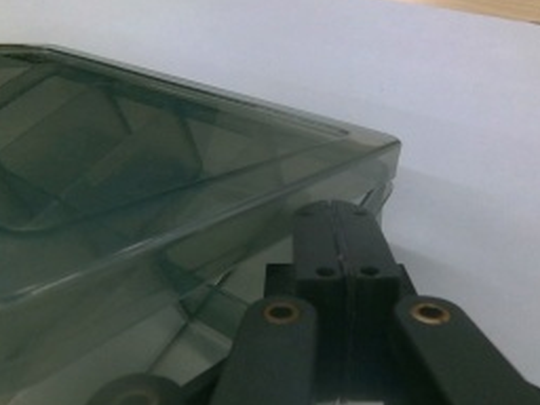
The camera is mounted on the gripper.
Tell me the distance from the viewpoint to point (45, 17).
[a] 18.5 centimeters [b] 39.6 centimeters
[b] 39.6 centimeters
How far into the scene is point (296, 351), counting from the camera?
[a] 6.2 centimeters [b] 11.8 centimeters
[a] 6.2 centimeters
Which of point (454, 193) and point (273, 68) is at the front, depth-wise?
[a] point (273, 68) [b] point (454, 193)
[b] point (454, 193)
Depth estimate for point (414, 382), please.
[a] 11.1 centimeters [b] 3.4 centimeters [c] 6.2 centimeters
[c] 6.2 centimeters
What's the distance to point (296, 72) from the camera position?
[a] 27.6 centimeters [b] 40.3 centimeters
[a] 27.6 centimeters
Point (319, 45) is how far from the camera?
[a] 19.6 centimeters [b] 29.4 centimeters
[b] 29.4 centimeters
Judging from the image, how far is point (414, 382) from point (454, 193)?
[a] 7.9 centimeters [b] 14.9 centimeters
[b] 14.9 centimeters
